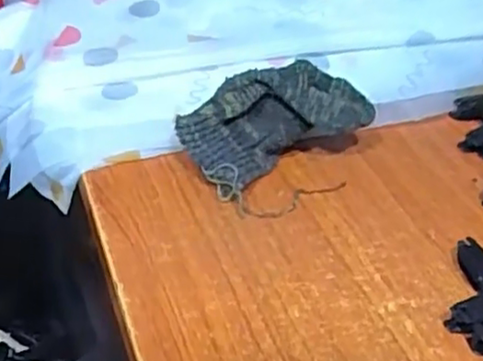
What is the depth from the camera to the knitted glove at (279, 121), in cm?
53.7
